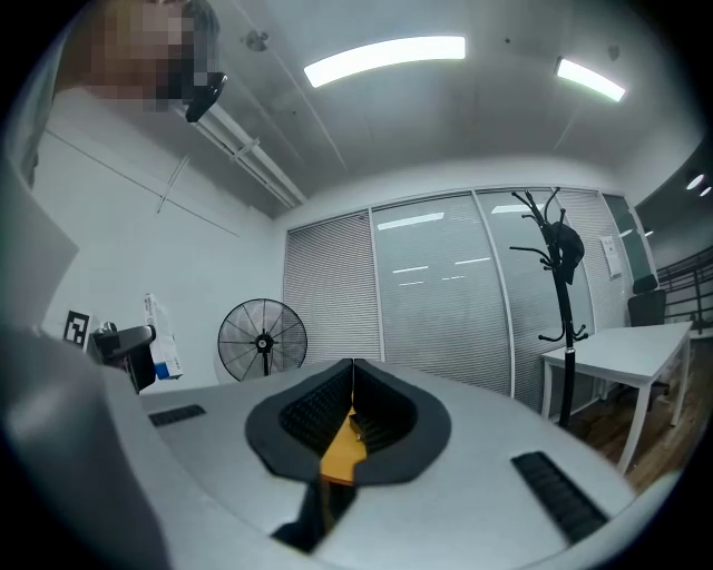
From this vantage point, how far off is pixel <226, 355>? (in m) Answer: ~1.11 metres
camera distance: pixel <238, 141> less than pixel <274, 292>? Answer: Yes
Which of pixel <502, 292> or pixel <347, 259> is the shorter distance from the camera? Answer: Pixel <502, 292>
